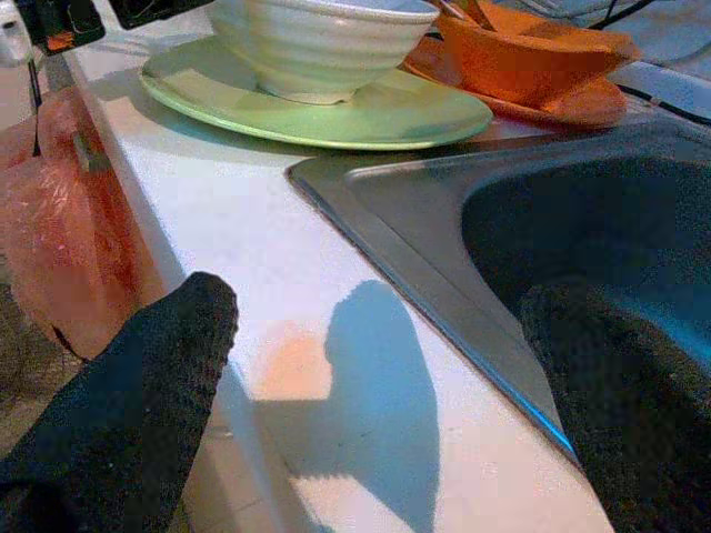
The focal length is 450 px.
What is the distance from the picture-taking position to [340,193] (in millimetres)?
213

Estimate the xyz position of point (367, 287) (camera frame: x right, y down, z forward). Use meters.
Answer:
(0.004, 0.010, 0.163)

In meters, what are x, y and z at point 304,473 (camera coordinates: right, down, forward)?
(-0.012, 0.051, 0.106)

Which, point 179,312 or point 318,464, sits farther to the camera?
point 318,464

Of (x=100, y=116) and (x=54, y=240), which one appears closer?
(x=100, y=116)

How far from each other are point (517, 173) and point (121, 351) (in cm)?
27.1

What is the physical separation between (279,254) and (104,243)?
364mm

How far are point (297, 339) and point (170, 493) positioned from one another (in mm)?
70

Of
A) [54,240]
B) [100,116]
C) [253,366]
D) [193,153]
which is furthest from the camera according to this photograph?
[54,240]

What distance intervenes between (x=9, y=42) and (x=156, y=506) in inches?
8.10

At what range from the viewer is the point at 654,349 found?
6.8 centimetres

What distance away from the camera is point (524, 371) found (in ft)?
0.459

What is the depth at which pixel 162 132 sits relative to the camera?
0.784ft

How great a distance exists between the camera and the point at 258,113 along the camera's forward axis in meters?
0.260

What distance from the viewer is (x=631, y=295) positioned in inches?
16.76

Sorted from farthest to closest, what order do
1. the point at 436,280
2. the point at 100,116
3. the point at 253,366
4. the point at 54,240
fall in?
the point at 54,240 > the point at 100,116 > the point at 436,280 > the point at 253,366

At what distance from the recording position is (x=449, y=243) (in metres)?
0.196

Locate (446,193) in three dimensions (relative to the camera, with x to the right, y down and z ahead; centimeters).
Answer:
(4.8, -3.5, 23.6)

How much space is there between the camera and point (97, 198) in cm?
43.5

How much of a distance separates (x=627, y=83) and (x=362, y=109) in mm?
375

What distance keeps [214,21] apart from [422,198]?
16.0 centimetres

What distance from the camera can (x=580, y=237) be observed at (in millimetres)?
378

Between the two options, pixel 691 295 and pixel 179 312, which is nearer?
pixel 179 312
